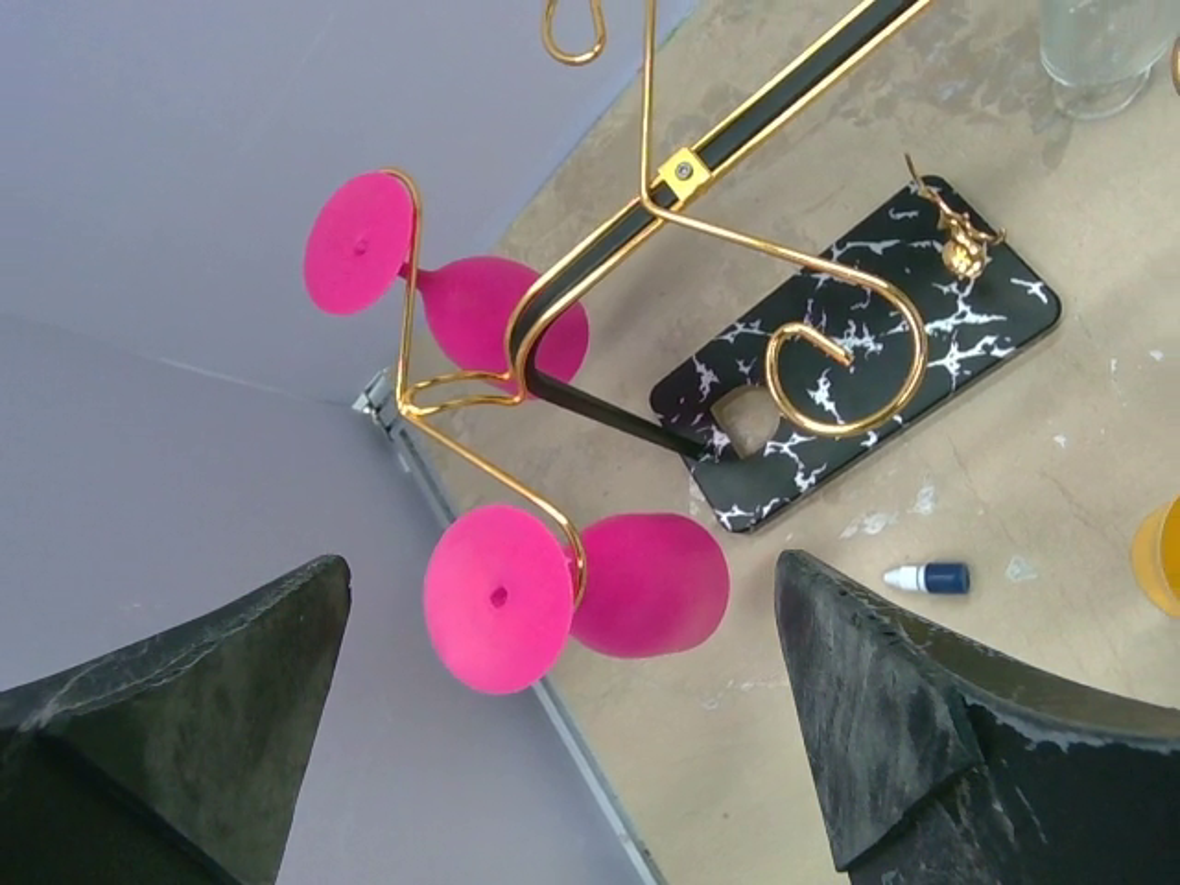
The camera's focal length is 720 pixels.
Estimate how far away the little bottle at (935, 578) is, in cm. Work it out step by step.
True size ≈ 5.1 cm
Edge pixels: (884, 578), (968, 578)
Apparent size = 968 - 884 = 84 px
Depth = focal length × true size / apparent size = 720 × 5.1 / 84 = 43.7 cm
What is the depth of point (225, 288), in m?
0.622
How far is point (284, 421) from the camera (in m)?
0.705
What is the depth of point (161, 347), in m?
0.626
